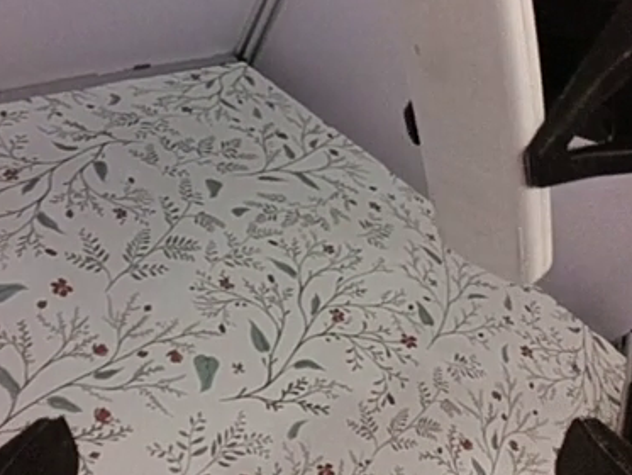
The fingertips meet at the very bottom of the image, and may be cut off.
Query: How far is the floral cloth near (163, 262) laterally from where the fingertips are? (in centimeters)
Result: That's 13 centimeters to the left.
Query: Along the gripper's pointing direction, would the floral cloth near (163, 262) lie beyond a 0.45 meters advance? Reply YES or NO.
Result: NO.
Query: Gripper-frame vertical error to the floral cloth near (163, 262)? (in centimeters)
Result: Shift 19 centimeters down.
